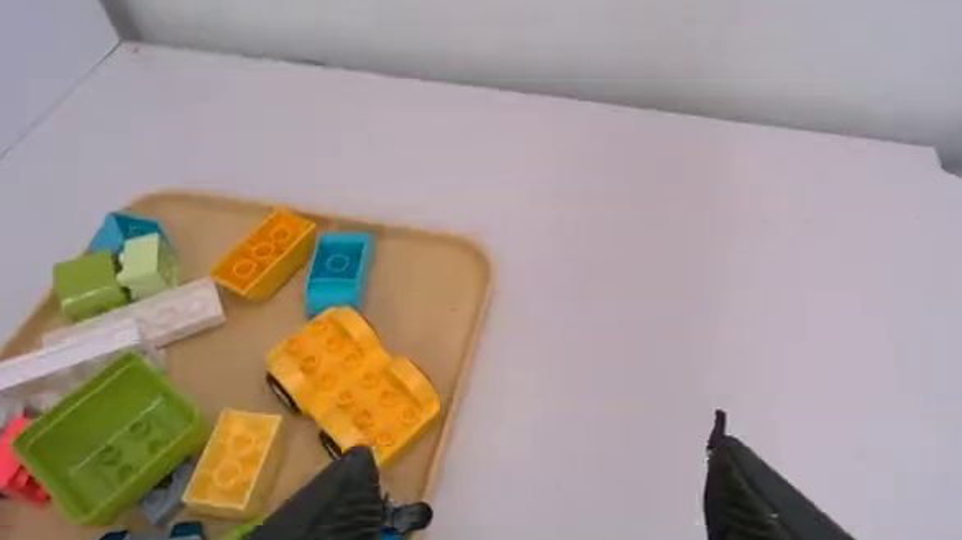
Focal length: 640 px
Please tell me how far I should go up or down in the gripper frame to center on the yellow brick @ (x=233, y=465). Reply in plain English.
In the gripper's own frame, the vertical correction needed to align with the yellow brick @ (x=233, y=465) is 0.166 m down.
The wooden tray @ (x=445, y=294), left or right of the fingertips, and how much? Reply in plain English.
Something like 0.061 m left.
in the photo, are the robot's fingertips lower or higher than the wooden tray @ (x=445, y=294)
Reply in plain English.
In the photo, the robot's fingertips appear lower than the wooden tray @ (x=445, y=294).
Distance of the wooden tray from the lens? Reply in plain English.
Roughly 0.411 m.
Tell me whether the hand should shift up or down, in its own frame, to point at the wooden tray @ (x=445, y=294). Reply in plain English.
In the gripper frame, the vertical direction toward the wooden tray @ (x=445, y=294) is down.
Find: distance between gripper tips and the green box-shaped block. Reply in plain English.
The fingertips are 0.323 m from the green box-shaped block.
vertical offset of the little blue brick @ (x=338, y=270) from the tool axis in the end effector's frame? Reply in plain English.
The gripper's vertical error to the little blue brick @ (x=338, y=270), expressed in its own frame, is 0.117 m down.
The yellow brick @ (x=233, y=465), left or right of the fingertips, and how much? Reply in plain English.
0.152 m left, approximately.
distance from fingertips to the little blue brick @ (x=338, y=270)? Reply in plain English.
Around 0.326 m to the little blue brick @ (x=338, y=270).
